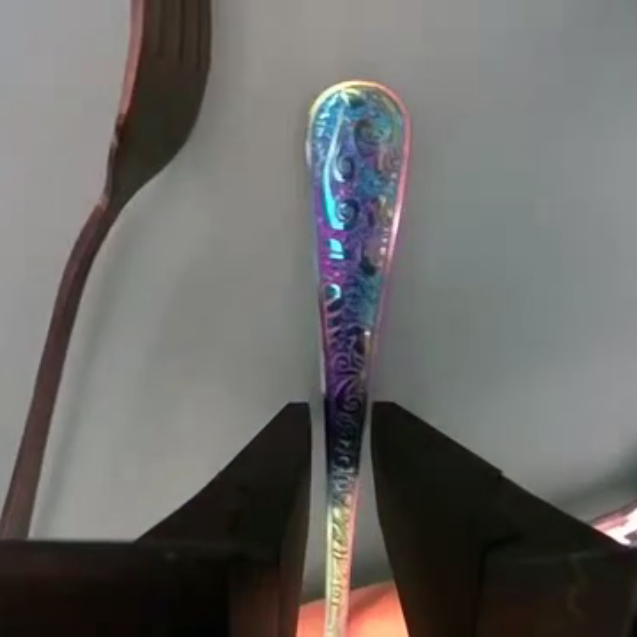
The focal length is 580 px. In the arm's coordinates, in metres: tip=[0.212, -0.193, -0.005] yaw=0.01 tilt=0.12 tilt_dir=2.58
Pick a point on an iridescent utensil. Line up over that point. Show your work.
Iridescent utensil: pixel (353, 230)
Spot straight below the gripper: (337, 424)
Gap right in the picture ≈ 0.001 m
Gap up in the picture ≈ 0.037 m
Picture right, in the arm's axes = (cos(yaw), sin(yaw)) = (cos(0.01), sin(0.01)) = (1.000, 0.010)
Picture up, in the arm's axes = (-sin(yaw), cos(yaw)) = (-0.010, 1.000)
Move = gap right × picture right + gap up × picture up = 0.001 × (1.000, 0.010) + 0.037 × (-0.010, 1.000) = (0.001, 0.037) m
Goal = tip + move = (0.212, -0.193) + (0.001, 0.037) = (0.213, -0.156) m
Length of the move = √(0.001² + 0.037²) = 0.037 m
Lined up before moving (within 0.02 m)? 0.037 ≥ 0.02, so no
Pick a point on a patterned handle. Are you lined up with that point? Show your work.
Patterned handle: pixel (344, 434)
Spot straight below the gripper: (337, 424)
Gap right in the picture ≈ 0.001 m
Gap up in the picture ≈ -0.001 m
Picture right, in the arm's axes = (cos(yaw), sin(yaw)) = (cos(0.01), sin(0.01)) = (1.000, 0.010)
Picture up, in the arm's axes = (-sin(yaw), cos(yaw)) = (-0.010, 1.000)
Move = gap right × picture right + gap up × picture up = 0.001 × (1.000, 0.010) + (-0.001) × (-0.010, 1.000) = (0.001, -0.001) m
Goal = tip + move = (0.212, -0.193) + (0.001, -0.001) = (0.213, -0.194) m
Length of the move = √(0.001² + (-0.001)²) = 0.001 m
Lined up (within 0.02 m)? 0.001 < 0.02, so yes
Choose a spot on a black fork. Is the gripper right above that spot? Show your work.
Black fork: pixel (161, 103)
Spot straight below the gripper: (337, 424)
Gap right in the picture ≈ -0.029 m
Gap up in the picture ≈ 0.057 m
Picture right, in the arm's axes = (cos(yaw), sin(yaw)) = (cos(0.01), sin(0.01)) = (1.000, 0.010)
Picture up, in the arm's axes = (-sin(yaw), cos(yaw)) = (-0.010, 1.000)
Move = gap right × picture right + gap up × picture up = -0.029 × (1.000, 0.010) + 0.057 × (-0.010, 1.000) = (-0.030, 0.057) m
Goal = tip + move = (0.212, -0.193) + (-0.030, 0.057) = (0.182, -0.136) m
Length of the move = √((-0.030)² + 0.057²) = 0.064 m
Lined up (within 0.02 m)? 0.064 ≥ 0.02, so no
